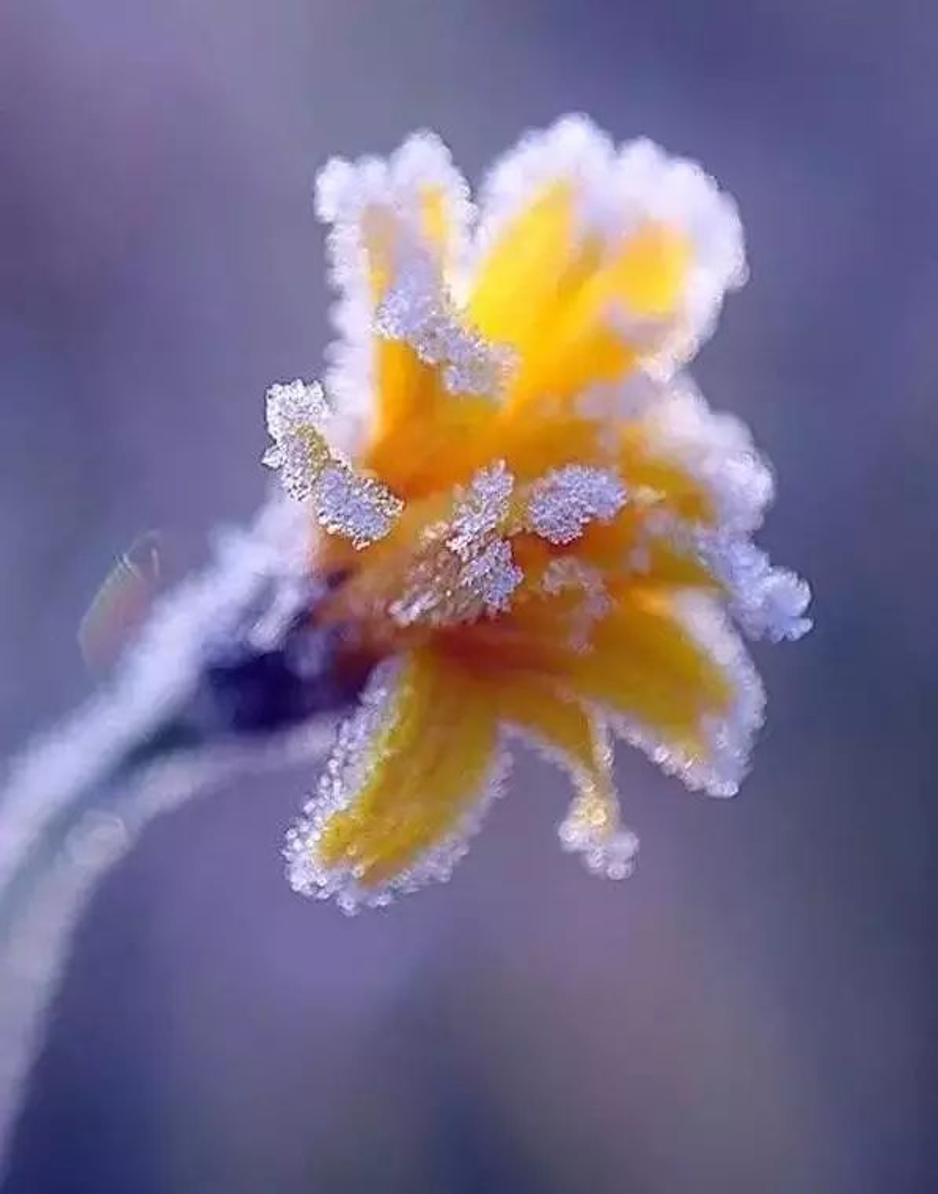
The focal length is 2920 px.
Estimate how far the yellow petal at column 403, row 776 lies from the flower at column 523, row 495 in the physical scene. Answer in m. Roughly 0.008 m.
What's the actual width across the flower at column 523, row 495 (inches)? 0.5 in, roughly.
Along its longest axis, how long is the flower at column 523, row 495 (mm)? It measures roughly 20 mm.
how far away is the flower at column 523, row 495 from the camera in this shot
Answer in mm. Looks like 77 mm.
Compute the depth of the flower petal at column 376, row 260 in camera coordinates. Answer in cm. I'd estimate 7.8 cm.
